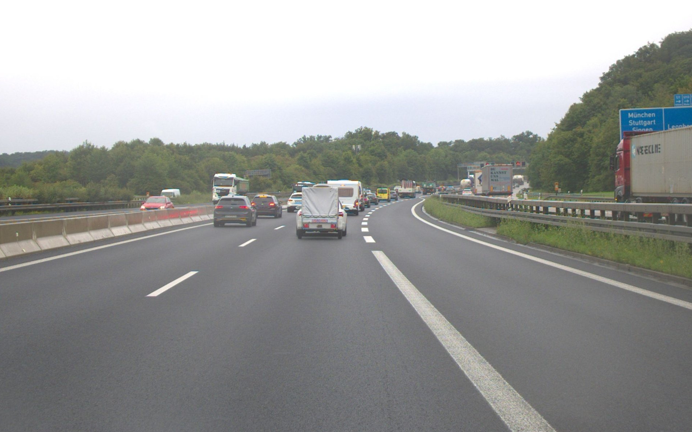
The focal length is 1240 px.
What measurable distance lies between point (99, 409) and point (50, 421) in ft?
1.74

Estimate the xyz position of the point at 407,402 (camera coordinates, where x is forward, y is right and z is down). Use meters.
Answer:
(9.22, 0.45, 1.37)

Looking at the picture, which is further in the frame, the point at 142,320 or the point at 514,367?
the point at 142,320

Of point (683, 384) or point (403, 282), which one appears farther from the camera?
point (403, 282)

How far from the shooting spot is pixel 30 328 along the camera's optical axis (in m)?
14.1

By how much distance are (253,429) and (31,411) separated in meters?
1.77

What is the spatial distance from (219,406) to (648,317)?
8.11 metres

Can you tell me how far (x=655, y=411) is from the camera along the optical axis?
8831 millimetres

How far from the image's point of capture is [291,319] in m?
15.4

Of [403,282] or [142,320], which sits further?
[403,282]

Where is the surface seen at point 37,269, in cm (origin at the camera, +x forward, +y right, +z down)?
(2472, -615, 106)

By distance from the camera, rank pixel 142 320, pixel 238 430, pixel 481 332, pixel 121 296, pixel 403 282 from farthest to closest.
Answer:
1. pixel 403 282
2. pixel 121 296
3. pixel 142 320
4. pixel 481 332
5. pixel 238 430

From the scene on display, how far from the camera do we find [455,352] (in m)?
12.0

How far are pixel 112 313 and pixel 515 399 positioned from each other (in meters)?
7.83

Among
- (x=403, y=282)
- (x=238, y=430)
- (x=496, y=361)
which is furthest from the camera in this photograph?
(x=403, y=282)

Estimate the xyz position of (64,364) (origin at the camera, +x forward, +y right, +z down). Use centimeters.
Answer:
(1115, -253, 132)

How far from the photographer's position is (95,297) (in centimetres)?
1843

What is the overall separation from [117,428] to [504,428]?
254 centimetres

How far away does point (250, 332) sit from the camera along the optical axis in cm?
1396

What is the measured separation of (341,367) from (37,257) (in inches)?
770

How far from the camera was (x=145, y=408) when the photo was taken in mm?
8913

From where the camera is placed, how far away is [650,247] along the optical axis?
85.4 feet

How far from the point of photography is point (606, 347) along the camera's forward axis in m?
12.7
